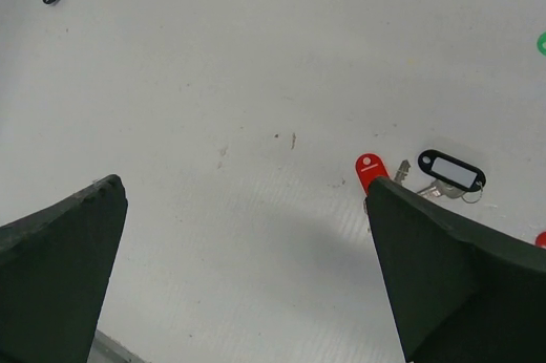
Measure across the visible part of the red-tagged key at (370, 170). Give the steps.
Physical size ≈ 2.3 cm
Edge pixels: (358, 177), (383, 164)
Size in the image = √((383 - 358)² + (177 - 164)²) = 28 px
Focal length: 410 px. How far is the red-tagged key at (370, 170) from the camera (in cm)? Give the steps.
Distance = focal length × physical size / size in the image = 410 × 2.3 / 28 = 33.7 cm
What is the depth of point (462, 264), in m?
0.084
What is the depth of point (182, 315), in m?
0.362
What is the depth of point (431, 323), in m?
0.099
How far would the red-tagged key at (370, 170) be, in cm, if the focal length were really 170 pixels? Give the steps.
Distance = focal length × physical size / size in the image = 170 × 2.3 / 28 = 14.0 cm
